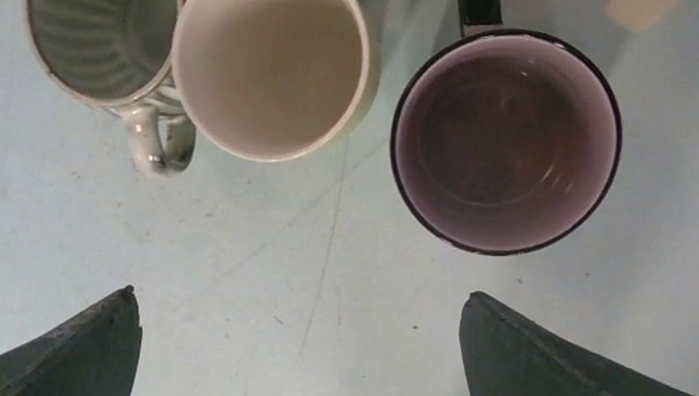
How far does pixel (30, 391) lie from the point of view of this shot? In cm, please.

Close to 8.3 centimeters.

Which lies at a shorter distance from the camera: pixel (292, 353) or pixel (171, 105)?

Going with pixel (171, 105).

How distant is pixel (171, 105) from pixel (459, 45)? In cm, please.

Around 14.1 centimeters.

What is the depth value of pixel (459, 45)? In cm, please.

Pixel (459, 45) sits about 24.2 centimeters away.

